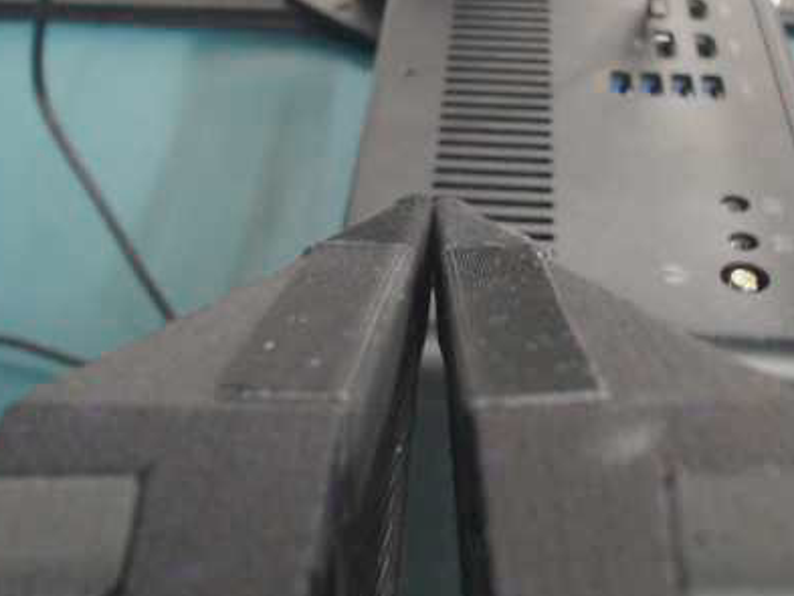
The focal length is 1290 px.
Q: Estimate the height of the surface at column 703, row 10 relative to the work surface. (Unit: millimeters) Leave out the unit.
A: 201
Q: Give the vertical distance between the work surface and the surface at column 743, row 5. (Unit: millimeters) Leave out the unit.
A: 203
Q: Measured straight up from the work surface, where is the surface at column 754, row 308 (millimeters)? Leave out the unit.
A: 205
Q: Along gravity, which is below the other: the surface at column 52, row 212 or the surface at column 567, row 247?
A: surface at column 52, row 212
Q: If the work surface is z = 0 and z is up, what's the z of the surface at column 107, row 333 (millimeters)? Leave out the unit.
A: 0
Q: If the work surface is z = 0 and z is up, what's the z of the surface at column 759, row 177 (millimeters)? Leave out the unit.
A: 206
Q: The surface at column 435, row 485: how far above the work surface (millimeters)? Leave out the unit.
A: 166
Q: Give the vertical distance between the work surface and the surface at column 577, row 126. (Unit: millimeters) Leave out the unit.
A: 206
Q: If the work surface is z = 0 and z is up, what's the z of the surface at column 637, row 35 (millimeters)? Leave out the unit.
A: 204
